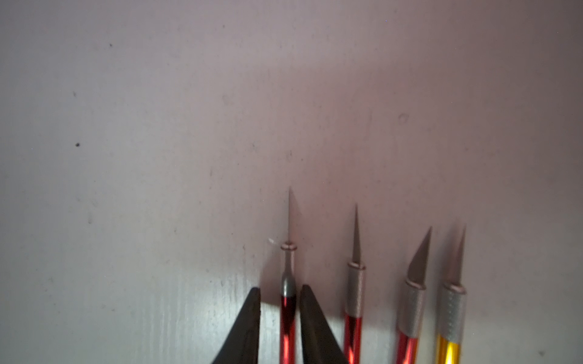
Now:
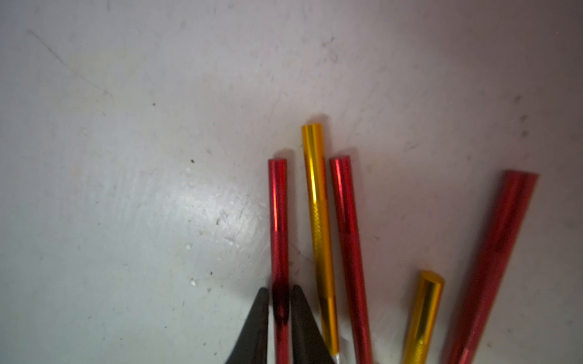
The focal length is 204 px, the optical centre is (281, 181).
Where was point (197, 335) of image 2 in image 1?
out of view
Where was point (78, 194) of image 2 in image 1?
out of view
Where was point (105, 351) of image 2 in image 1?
out of view
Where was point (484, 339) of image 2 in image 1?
out of view
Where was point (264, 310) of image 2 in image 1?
on the gripper
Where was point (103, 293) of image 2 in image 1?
out of view
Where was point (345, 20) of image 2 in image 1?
out of view
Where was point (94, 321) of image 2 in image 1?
out of view
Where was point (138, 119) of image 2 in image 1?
out of view
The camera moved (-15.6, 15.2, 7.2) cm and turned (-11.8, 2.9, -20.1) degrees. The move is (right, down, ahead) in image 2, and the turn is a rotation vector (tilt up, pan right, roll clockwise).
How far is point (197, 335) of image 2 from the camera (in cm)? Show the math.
Match in image 1: out of view, so can't triangulate
Estimated depth ≈ 11.4 cm
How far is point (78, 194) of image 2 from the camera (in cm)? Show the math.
Match in image 1: out of view, so can't triangulate
Estimated depth ≈ 10.4 cm
